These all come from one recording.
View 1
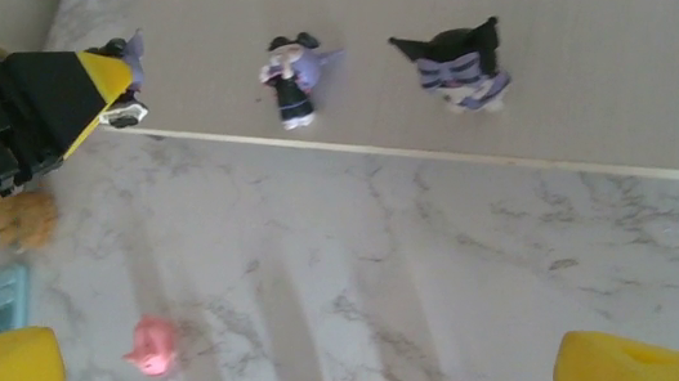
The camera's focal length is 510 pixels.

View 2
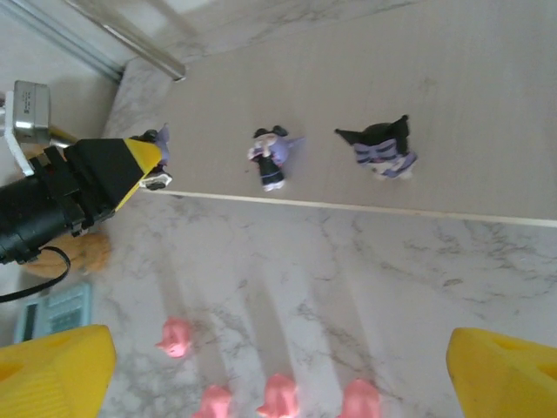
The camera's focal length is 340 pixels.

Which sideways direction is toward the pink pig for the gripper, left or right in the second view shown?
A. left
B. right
A. left
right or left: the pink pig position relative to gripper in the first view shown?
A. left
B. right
A. left
